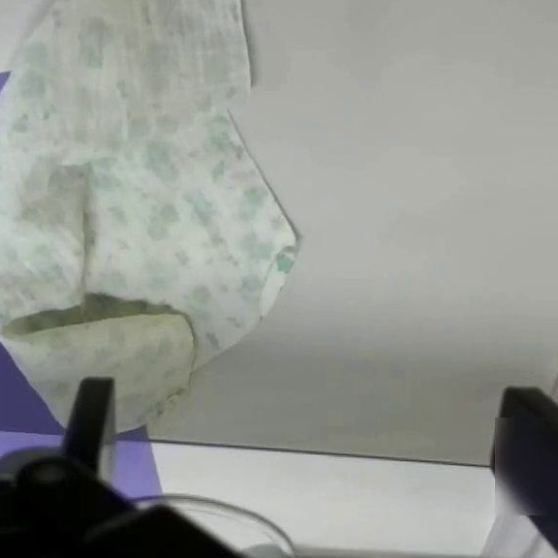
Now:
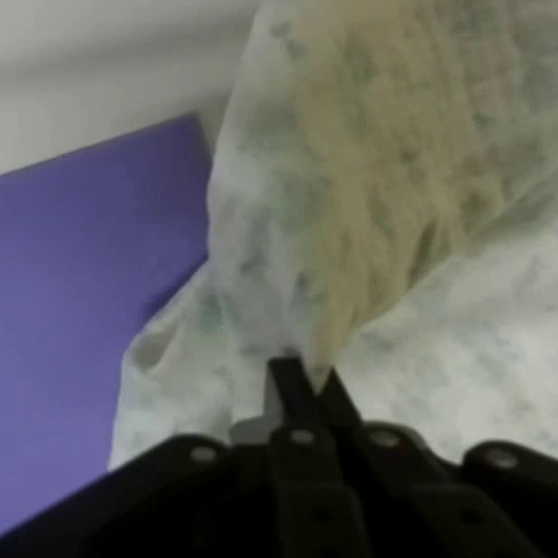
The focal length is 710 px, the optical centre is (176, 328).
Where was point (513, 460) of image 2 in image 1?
on the gripper
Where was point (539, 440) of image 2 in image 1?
[228, 259]
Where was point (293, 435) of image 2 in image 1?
on the gripper
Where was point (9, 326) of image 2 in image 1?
out of view
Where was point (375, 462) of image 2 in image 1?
on the gripper
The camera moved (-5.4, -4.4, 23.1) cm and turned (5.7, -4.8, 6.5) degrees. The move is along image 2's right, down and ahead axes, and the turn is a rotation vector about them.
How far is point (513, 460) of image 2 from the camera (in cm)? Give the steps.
Same point in image 1: it moves with the camera, so can't triangulate
Depth by eye: about 11.9 cm
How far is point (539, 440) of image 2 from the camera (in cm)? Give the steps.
Same point in image 1: (228, 259)
Lens distortion: small
Corrected for the turn = (228, 259) rotated by (-5.7, 4.8, -6.5) degrees = (284, 321)
Parallax in x = 284 - 539 = -255 px
Pixels from centre = 284 - 176 = 108 px
Depth = (focal length * move right - pixels from centre * move ahead) / parallax = (710 * (-5.4) - 108 * 23.1) / (-255) = (-3834 - 2494.8) / (-255) = -6328.8 / (-255) = 24.8 cm
